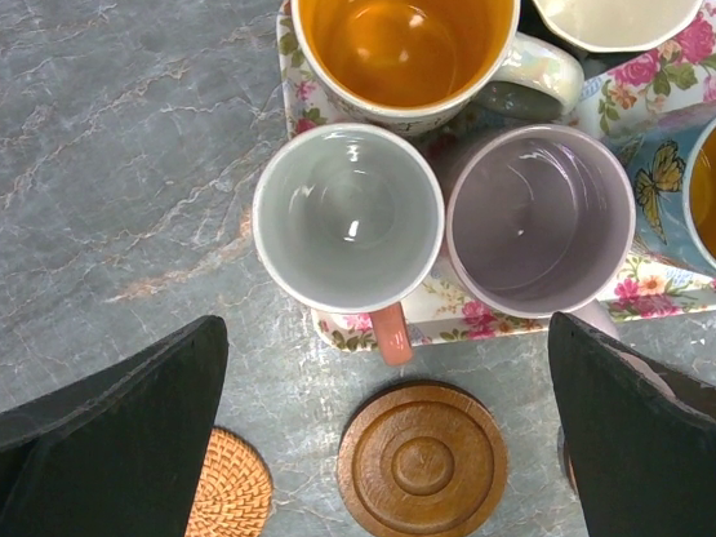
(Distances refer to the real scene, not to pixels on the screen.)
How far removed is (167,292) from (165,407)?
0.25m

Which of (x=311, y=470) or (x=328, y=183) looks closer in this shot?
(x=328, y=183)

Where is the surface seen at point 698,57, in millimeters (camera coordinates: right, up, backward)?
(208, 129, -323)

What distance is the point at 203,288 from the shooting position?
0.35 m

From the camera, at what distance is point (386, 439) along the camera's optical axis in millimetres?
353

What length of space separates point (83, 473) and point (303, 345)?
273mm

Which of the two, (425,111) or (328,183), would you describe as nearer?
(425,111)

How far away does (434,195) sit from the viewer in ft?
0.78

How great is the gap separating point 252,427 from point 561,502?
211 mm

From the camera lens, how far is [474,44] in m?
0.26

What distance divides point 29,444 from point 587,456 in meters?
0.10

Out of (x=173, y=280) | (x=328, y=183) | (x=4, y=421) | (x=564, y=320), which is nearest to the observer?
(x=4, y=421)

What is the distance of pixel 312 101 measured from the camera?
0.33 meters

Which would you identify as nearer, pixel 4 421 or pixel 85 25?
pixel 4 421

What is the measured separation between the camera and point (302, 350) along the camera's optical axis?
13.97 inches

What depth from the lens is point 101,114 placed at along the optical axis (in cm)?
33.6

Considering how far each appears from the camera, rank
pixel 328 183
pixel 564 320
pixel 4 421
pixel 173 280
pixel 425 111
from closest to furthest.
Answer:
pixel 4 421, pixel 564 320, pixel 425 111, pixel 328 183, pixel 173 280

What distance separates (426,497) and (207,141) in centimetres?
26.1

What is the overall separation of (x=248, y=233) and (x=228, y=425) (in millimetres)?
123

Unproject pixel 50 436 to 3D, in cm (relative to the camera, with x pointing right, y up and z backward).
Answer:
(-4.0, -2.2, -7.6)

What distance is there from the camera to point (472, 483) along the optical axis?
1.169 feet

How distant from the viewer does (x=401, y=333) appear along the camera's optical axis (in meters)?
0.27

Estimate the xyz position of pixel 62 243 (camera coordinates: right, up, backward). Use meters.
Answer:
(-0.178, 0.015, -0.347)
